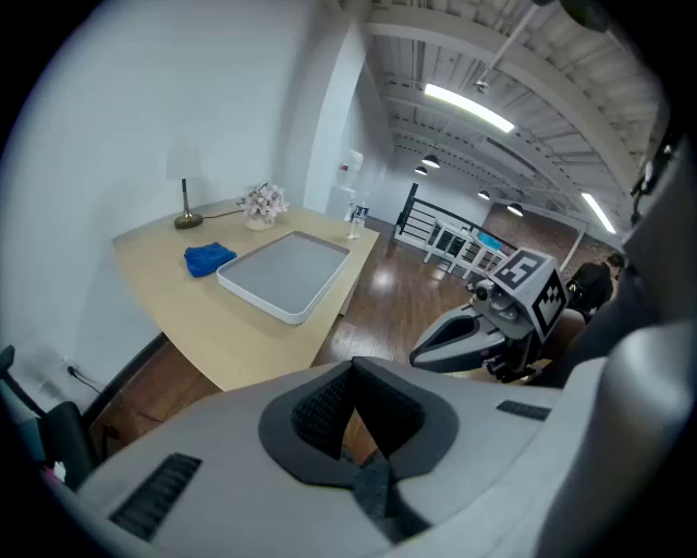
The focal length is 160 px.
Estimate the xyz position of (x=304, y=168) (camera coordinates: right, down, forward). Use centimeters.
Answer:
(-38.8, -92.6, 122.9)

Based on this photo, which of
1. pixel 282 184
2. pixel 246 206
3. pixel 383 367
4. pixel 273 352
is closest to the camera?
pixel 383 367

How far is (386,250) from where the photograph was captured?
2866mm

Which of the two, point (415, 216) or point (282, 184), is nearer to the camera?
point (282, 184)

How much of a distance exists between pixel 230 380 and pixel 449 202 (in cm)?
571.9

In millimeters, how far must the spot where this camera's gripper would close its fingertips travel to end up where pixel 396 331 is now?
1436

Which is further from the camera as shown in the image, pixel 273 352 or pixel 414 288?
pixel 414 288

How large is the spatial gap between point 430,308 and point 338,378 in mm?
2010

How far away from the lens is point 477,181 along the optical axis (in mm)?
3763

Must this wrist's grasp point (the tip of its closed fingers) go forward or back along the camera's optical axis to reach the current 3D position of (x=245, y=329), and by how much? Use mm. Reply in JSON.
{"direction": "forward", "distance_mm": 173}

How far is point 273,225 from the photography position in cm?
70.9

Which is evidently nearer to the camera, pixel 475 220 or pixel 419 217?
pixel 419 217

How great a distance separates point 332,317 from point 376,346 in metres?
1.01

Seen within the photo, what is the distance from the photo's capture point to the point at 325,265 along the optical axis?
52.1 centimetres

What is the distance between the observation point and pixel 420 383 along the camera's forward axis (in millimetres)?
66

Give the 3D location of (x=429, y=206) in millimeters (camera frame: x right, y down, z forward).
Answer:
(1766, -1553, 3267)

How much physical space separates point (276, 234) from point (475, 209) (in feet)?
19.16

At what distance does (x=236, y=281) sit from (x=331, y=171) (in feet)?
5.79

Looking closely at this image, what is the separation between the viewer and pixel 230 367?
0.22 m

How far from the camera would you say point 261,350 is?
0.854ft

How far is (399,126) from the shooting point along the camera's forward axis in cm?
353.0

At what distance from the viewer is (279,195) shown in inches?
23.16

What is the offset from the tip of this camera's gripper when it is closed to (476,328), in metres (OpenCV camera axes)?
(0.136, 0.006, 0.045)

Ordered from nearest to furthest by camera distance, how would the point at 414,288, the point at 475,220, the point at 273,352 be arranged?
the point at 273,352, the point at 414,288, the point at 475,220

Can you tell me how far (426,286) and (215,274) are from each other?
2355 millimetres

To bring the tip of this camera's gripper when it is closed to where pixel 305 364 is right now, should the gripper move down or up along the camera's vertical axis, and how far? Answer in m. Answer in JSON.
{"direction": "down", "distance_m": 0.102}

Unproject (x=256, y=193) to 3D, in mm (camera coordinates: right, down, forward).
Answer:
(-342, -305, 518)
